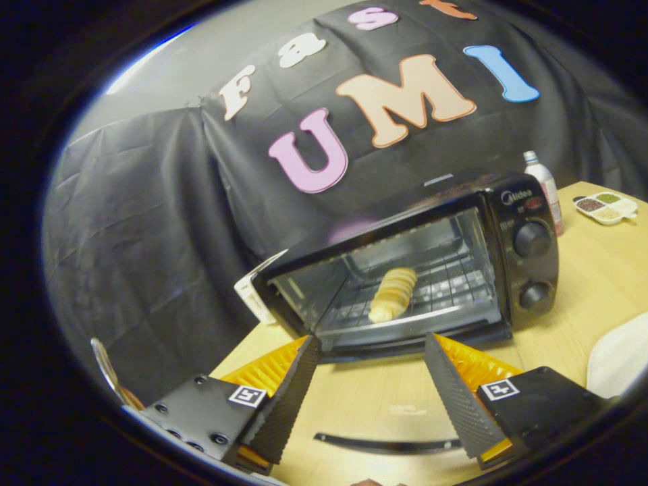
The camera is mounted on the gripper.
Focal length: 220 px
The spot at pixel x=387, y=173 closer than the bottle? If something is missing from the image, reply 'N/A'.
no

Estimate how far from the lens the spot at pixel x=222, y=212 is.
It's roughly 0.949 metres from the lens.

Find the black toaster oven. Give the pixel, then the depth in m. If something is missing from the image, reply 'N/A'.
x=527, y=223, 0.125 metres

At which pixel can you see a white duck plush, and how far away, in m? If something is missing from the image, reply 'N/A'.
N/A

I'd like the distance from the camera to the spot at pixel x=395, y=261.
It's roughly 0.421 metres from the lens.

